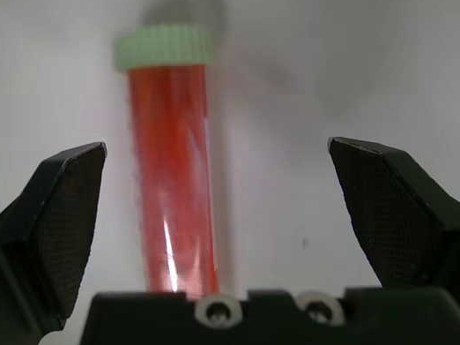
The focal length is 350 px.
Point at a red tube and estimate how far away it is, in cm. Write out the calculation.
Pixel: (169, 112)
Opposite edges: (140, 184), (208, 180)
Size in pixels = sqrt((208 - 140)^2 + (184 - 180)^2) = 68 px
True size: about 2.3 cm
Distance = focal length * true size / size in pixels = 350 * 2.3 / 68 = 11.8 cm
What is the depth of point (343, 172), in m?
0.096
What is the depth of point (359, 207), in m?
0.086
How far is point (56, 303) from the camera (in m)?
0.067
